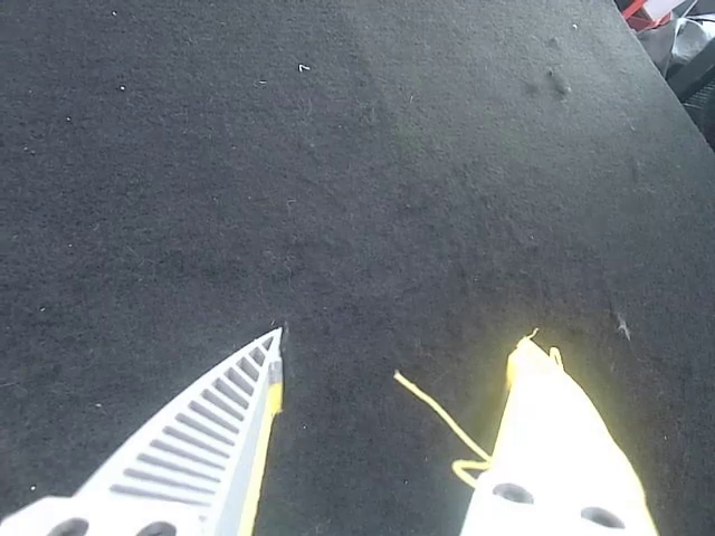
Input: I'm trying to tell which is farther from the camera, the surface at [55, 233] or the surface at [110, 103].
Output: surface at [110, 103]
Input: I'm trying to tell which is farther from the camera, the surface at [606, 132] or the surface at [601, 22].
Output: surface at [601, 22]
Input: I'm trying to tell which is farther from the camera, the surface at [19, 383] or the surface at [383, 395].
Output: surface at [383, 395]
